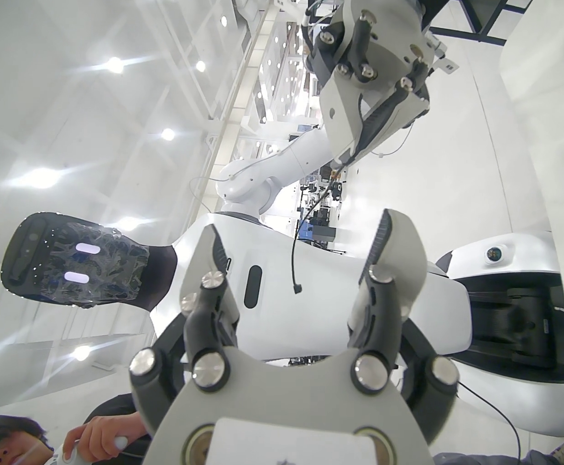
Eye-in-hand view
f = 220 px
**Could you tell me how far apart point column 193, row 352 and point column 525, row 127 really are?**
50.9 centimeters

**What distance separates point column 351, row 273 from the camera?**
45.7 centimeters

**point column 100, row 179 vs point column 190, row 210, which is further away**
point column 190, row 210

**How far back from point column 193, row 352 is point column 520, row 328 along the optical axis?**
54.3 centimeters

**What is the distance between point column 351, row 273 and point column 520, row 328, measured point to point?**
63.3 centimeters

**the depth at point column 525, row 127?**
29.7 centimeters

